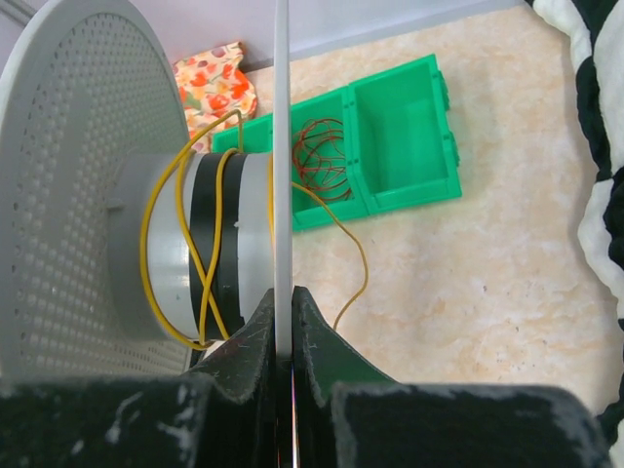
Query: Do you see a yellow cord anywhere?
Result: Yes, there is a yellow cord looped around the banded cylinder on the left.
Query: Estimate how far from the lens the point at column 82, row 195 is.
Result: 0.133 m
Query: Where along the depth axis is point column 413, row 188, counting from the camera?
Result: 0.535 m
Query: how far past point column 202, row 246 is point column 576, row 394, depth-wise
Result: 0.275 m
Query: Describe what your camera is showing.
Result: Black gripper fingers are at the bottom of the view, with a large grey perforated disc and a banded cylinder wrapped in yellow cord on the left, a green container holding reddish wire behind, an orange floral cloth at the upper left, and black-and-white fluffy material on the right, all over a beige mottled surface.
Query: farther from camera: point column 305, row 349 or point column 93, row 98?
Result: point column 93, row 98
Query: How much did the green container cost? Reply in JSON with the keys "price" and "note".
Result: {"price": null, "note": "The photo doesn't show what the green container cost."}
